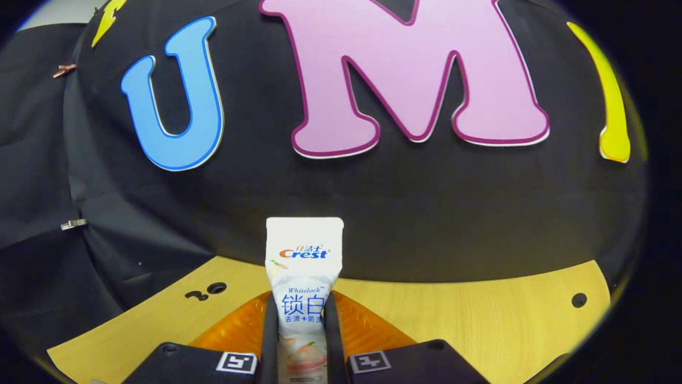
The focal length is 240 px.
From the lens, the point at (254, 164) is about 35.3 centimeters away.
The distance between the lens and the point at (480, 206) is 30.7 centimeters.
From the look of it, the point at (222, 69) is 27.8 centimeters from the camera.
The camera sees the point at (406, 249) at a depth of 38.3 centimeters.
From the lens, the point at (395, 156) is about 29.9 centimeters away.
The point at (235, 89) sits 29.1 centimeters from the camera.
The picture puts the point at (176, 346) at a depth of 5.1 centimeters.
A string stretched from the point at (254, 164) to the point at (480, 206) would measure 35.9 centimeters.
